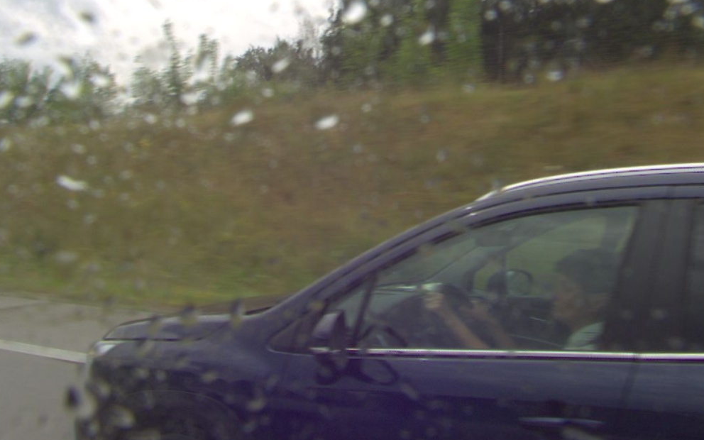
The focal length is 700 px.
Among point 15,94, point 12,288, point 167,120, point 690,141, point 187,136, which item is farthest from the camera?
point 15,94

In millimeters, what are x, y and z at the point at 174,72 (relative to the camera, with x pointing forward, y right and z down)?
(25732, -6678, -5317)

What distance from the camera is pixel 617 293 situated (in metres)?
2.44

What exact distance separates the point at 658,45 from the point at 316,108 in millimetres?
34188

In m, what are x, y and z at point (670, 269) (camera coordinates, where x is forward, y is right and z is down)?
(2.41, 1.08, 0.16)

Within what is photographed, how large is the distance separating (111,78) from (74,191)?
45.4ft

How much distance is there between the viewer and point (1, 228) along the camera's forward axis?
19720 mm

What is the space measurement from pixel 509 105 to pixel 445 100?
1820mm

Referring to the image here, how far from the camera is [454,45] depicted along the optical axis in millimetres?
20631

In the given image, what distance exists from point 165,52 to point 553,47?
31.2 m

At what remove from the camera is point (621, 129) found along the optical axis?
14.3m

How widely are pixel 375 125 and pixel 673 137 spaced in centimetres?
700

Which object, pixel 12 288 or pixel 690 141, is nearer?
pixel 12 288

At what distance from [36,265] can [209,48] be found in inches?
506

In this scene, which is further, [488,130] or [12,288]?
[488,130]

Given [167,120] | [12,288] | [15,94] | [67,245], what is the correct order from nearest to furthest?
1. [12,288]
2. [67,245]
3. [167,120]
4. [15,94]

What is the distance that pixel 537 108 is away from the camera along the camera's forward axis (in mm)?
16047

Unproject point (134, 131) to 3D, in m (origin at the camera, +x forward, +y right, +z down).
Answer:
(23.20, -7.35, -2.88)

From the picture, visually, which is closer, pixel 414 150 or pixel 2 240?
pixel 414 150

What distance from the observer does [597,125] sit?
14.8 m

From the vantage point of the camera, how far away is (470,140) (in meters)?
15.9

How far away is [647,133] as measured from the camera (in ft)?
45.9

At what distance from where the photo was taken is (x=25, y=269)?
16958mm
